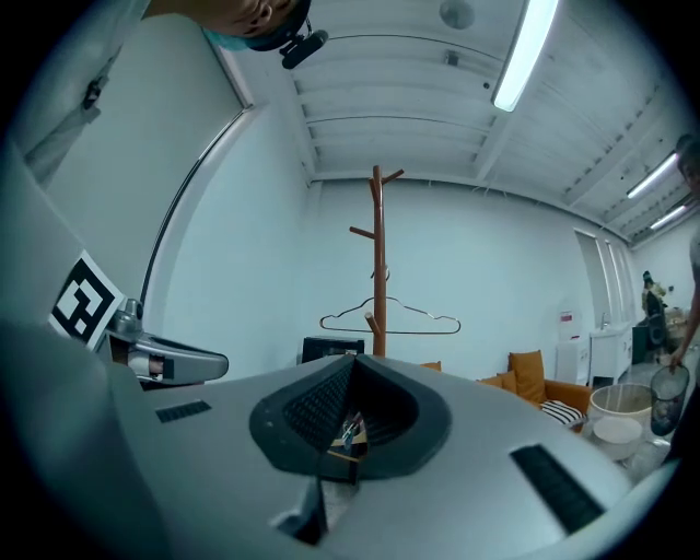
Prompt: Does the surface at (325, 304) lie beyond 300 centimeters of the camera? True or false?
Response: false

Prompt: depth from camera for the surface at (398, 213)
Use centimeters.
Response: 165.2 centimeters

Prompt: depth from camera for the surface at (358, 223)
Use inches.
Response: 65.4 inches

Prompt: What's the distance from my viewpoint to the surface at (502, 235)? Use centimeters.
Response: 146.3 centimeters

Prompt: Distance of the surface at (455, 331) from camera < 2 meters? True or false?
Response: true

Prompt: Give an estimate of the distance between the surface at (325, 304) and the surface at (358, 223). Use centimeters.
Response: 87.7 centimeters

